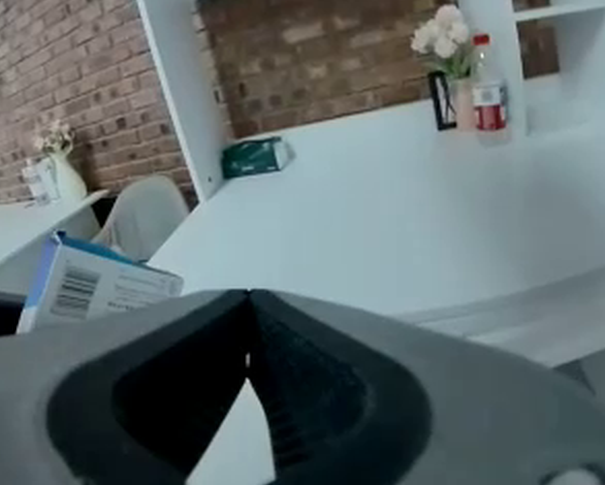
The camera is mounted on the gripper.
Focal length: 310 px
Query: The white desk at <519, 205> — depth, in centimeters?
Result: 42.3 cm from the camera.
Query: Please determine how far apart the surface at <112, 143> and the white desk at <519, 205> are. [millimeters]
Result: About 1183 mm, straight-line.
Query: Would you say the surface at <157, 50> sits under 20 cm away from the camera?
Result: no
